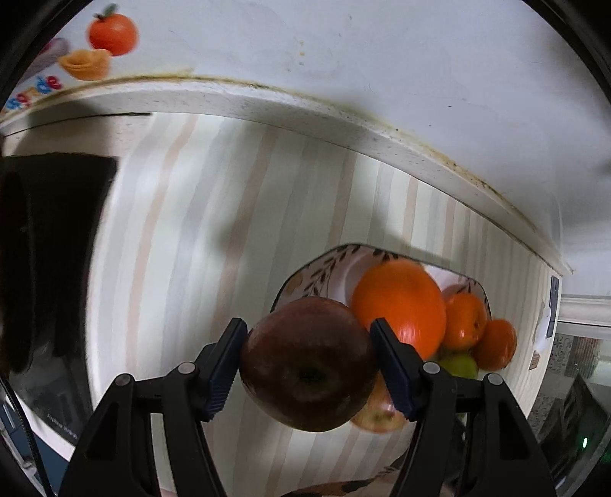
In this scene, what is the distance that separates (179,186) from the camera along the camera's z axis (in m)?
0.184

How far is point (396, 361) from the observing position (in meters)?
0.076

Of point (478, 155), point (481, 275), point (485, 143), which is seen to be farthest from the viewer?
point (481, 275)

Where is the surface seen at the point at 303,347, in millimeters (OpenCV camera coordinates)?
(-1, 31, 80)

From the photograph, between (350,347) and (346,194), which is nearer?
(350,347)

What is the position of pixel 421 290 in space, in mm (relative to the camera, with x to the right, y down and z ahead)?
(79, 21, 149)

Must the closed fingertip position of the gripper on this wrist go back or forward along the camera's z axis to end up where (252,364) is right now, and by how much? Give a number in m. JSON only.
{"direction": "back", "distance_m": 0.049}

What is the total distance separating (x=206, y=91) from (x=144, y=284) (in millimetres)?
183

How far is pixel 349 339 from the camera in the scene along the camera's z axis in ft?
0.283

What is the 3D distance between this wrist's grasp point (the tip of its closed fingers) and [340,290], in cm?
7.8

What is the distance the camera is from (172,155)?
0.182 metres

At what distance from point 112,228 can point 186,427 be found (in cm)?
21.3

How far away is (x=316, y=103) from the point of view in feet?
0.564

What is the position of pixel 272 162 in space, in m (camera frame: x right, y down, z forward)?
(-0.032, -0.090, 0.204)

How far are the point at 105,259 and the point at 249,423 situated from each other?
21.6cm

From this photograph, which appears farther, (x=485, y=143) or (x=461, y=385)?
(x=485, y=143)

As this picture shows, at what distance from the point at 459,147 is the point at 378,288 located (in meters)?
0.168

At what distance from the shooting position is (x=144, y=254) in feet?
0.574

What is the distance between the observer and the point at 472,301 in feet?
0.640

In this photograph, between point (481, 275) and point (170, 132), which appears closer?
point (170, 132)

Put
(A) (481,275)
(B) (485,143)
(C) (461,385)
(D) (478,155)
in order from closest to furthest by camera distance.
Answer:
1. (C) (461,385)
2. (B) (485,143)
3. (D) (478,155)
4. (A) (481,275)

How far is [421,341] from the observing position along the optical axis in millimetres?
143

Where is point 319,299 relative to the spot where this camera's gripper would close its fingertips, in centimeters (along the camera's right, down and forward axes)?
(0.6, -1.7, -2.9)

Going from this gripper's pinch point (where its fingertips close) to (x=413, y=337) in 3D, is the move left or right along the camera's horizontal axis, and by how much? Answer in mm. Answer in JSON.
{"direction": "right", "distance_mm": 72}

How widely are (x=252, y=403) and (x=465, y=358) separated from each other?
22.3 cm

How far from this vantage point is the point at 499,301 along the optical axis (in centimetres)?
27.4
